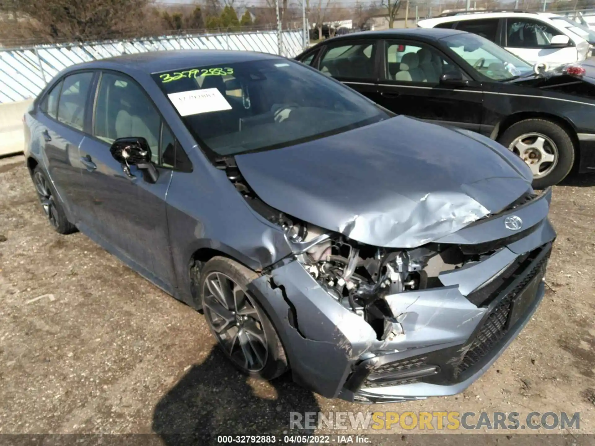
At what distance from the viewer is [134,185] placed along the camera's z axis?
289 cm

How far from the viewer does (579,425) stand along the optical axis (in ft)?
7.48

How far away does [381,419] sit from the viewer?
238 centimetres

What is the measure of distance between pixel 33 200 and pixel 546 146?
19.3 feet

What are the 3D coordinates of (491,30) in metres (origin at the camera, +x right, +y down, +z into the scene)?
(3.39, -3.38, 8.13)

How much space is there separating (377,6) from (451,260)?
4159cm

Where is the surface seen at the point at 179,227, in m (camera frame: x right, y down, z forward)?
(-0.67, 0.03, 2.63)

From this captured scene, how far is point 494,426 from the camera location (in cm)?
231

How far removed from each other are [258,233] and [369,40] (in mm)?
4409

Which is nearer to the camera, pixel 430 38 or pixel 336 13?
pixel 430 38

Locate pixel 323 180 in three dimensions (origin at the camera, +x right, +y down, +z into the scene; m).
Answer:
(0.13, -0.21, 2.35)

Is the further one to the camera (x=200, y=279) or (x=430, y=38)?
(x=430, y=38)

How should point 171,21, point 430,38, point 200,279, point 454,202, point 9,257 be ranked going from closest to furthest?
point 454,202
point 200,279
point 9,257
point 430,38
point 171,21

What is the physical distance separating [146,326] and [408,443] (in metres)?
1.87

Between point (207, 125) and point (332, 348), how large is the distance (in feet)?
5.03

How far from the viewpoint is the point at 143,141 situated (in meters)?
2.72

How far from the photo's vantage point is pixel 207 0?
32.2 metres

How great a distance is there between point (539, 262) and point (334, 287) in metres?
1.16

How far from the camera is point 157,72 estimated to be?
3.06 m

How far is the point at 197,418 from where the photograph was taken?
243 centimetres

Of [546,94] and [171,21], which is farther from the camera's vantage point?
[171,21]

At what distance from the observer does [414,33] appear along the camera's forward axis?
557cm

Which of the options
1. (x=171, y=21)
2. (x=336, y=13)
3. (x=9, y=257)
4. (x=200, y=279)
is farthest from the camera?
(x=336, y=13)
